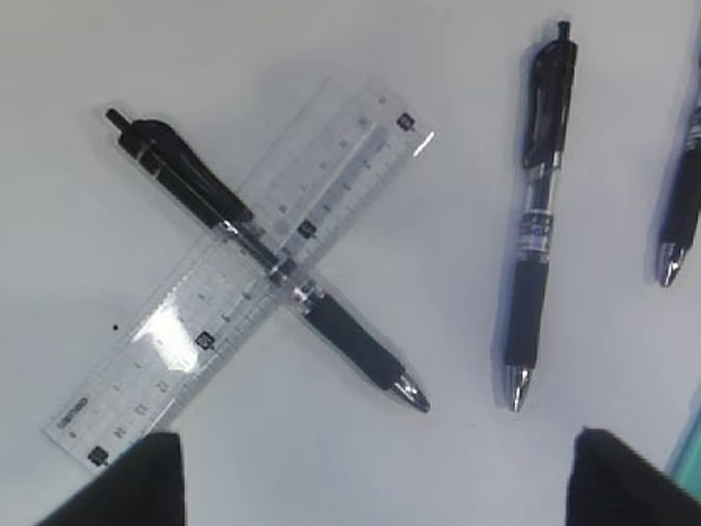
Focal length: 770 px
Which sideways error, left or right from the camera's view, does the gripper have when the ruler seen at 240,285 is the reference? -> Right.
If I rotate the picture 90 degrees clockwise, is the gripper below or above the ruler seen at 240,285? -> Below.
